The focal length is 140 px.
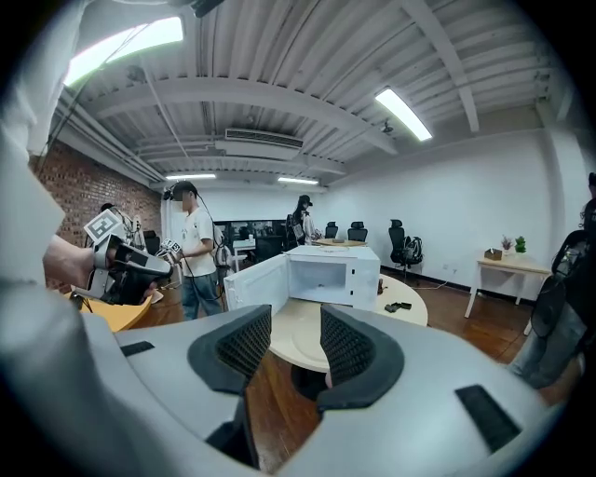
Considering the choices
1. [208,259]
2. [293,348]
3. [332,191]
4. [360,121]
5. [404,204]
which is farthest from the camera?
[332,191]

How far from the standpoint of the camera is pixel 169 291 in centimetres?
202.6

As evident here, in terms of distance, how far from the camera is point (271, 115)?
1950mm

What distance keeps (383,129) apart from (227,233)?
462.5 centimetres

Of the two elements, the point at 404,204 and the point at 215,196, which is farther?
the point at 215,196

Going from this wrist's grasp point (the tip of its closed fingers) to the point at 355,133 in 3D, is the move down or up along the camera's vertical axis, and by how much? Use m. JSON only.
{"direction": "up", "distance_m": 1.850}

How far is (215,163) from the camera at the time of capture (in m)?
3.444

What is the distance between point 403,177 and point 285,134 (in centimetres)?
267.9

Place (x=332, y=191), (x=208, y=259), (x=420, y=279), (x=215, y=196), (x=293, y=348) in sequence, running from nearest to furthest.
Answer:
(x=293, y=348), (x=208, y=259), (x=420, y=279), (x=215, y=196), (x=332, y=191)

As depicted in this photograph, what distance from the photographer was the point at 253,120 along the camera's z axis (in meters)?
2.017

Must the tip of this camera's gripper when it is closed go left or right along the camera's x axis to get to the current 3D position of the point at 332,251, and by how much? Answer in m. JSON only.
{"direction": "right", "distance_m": 0.205}

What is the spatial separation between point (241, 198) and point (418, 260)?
16.050 feet

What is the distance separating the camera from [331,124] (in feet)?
6.020

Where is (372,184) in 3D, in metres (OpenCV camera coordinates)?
(1.982, -1.339, 3.234)

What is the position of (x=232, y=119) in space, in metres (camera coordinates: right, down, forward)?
(-1.092, -2.043, 1.904)

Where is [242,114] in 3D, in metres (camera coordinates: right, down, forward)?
(-0.876, -2.051, 1.819)

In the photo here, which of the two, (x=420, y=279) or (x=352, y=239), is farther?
(x=352, y=239)

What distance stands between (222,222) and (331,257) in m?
4.381

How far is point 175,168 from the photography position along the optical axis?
3.092 metres

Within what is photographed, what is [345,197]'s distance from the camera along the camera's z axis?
4.120m

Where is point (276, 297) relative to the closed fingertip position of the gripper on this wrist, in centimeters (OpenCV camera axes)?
(-8.1, 22.8, 50.9)

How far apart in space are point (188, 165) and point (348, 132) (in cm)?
418.6

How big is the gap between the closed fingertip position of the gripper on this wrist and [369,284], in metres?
0.564

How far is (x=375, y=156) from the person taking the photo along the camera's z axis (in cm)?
296.8

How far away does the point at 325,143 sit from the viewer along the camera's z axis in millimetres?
2888

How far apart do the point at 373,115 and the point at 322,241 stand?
2.644 m

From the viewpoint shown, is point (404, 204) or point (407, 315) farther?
point (404, 204)
